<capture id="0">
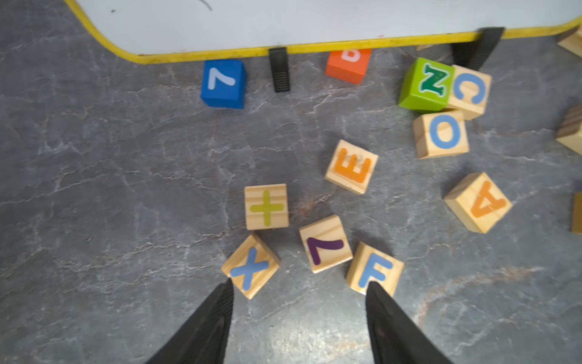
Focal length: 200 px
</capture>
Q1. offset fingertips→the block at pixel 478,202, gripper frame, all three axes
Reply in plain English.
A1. To bring the fingertips to the block at pixel 478,202, the gripper must move 133 millimetres to the right, 8 millimetres up and 61 millimetres forward.

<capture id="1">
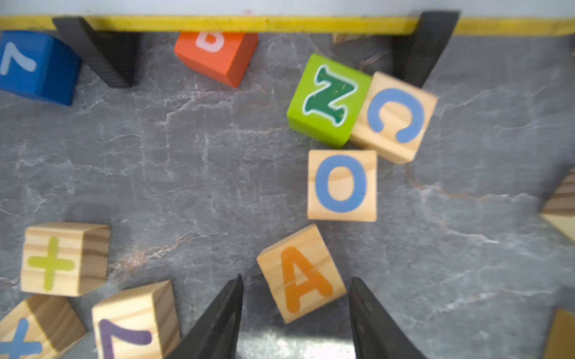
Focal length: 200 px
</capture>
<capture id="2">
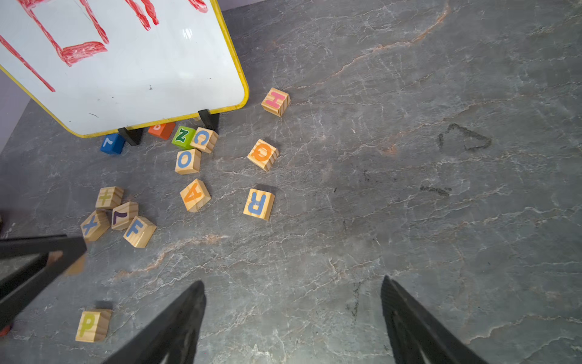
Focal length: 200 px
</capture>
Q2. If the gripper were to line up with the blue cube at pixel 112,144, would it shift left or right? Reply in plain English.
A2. Relative to my fingers, the blue cube at pixel 112,144 is on my left.

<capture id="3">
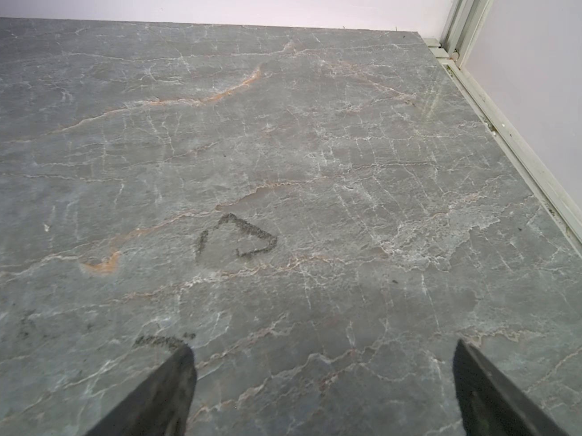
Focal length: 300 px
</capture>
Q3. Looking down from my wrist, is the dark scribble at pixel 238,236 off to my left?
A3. Yes

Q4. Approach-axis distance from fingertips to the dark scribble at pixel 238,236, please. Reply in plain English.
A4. Along where the gripper points, the separation between its tips and the dark scribble at pixel 238,236 is 99 millimetres.

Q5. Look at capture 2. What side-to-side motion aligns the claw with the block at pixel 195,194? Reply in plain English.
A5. The left/right displacement of the block at pixel 195,194 relative to the tool tip is 130 millimetres to the left.

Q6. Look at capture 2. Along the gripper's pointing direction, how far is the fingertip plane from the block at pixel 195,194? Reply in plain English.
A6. The axial distance from the jaws to the block at pixel 195,194 is 167 millimetres.

